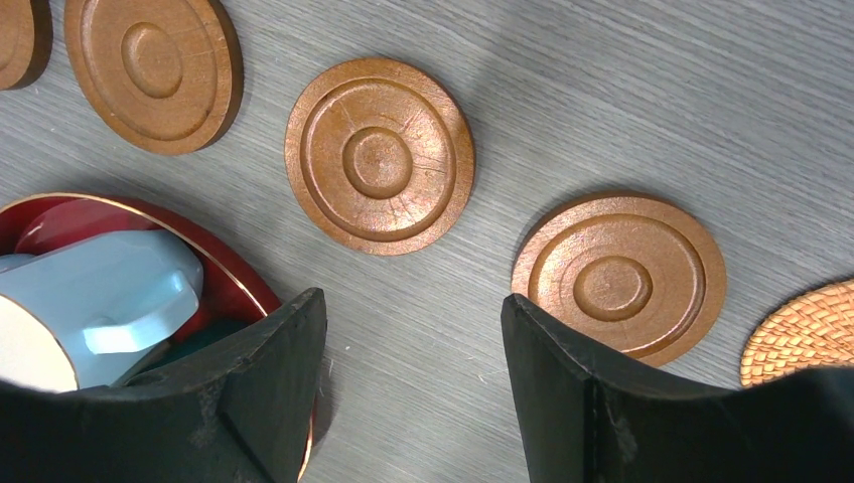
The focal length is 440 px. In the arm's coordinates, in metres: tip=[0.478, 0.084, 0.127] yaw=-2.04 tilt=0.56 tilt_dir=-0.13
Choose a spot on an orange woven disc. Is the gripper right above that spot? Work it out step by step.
Orange woven disc: pixel (807, 333)
Going straight down, the gripper lands at: (452, 218)
Error right in the picture: about 0.189 m
Error up in the picture: about -0.051 m
Picture right, in the arm's axes = (cos(yaw), sin(yaw)) = (cos(-2.04), sin(-2.04)) = (-0.452, -0.892)
Picture up, in the arm's axes = (-sin(yaw), cos(yaw)) = (0.892, -0.452)
Move = error right * picture right + error up * picture up = 0.189 * (-0.452, -0.892) + (-0.051) * (0.892, -0.452) = (-0.131, -0.146) m
New position = tip + move = (0.478, 0.084) + (-0.131, -0.146) = (0.347, -0.062) m
Length of the move = sqrt((-0.131)^2 + (-0.146)^2) = 0.196 m
Lined up (within 0.02 m)? 0.196 >= 0.02, so no
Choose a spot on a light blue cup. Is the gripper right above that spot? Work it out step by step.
Light blue cup: pixel (102, 303)
Going straight down, the gripper lands at: (452, 218)
Error right in the picture: about -0.170 m
Error up in the picture: about -0.034 m
Picture right, in the arm's axes = (cos(yaw), sin(yaw)) = (cos(-2.04), sin(-2.04)) = (-0.452, -0.892)
Picture up, in the arm's axes = (-sin(yaw), cos(yaw)) = (0.892, -0.452)
Move = error right * picture right + error up * picture up = -0.170 * (-0.452, -0.892) + (-0.034) * (0.892, -0.452) = (0.047, 0.167) m
New position = tip + move = (0.478, 0.084) + (0.047, 0.167) = (0.525, 0.251) m
Length of the move = sqrt(0.047^2 + 0.167^2) = 0.173 m
Lined up (within 0.02 m)? 0.173 >= 0.02, so no
